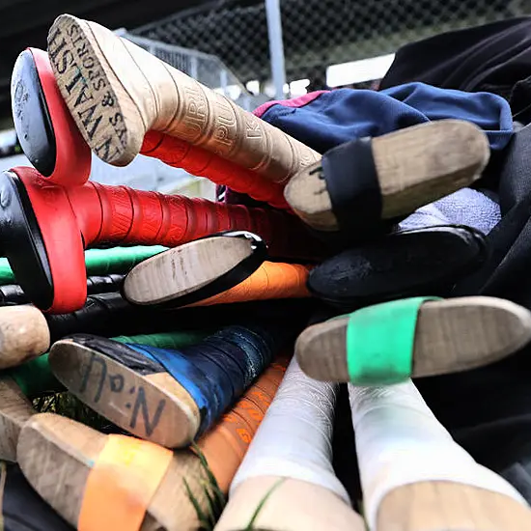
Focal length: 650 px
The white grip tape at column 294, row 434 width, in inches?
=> roughly 1.3 inches
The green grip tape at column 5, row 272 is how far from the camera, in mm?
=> roughly 450 millimeters
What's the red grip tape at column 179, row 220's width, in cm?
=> roughly 3.0 centimeters
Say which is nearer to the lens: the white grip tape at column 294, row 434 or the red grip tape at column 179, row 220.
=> the white grip tape
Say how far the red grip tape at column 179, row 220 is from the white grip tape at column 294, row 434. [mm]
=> roughly 164 millimeters
